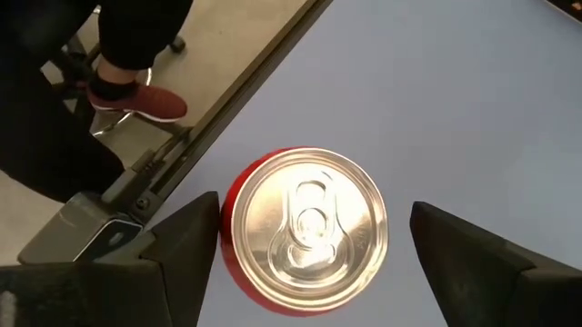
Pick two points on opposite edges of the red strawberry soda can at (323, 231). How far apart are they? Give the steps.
Real span ~ 5.7 cm
Edges: (221, 231), (387, 231)
Apparent span = 387 - 221 = 166 px
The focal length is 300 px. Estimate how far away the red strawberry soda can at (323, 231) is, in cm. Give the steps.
Distance = focal length * real span / apparent span = 300 * 5.7 / 166 = 10.3 cm
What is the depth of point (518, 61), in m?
0.33
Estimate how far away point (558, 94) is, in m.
0.33
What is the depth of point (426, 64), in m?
0.31
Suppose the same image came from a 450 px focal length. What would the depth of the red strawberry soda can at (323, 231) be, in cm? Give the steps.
Distance = focal length * real span / apparent span = 450 * 5.7 / 166 = 15.5 cm
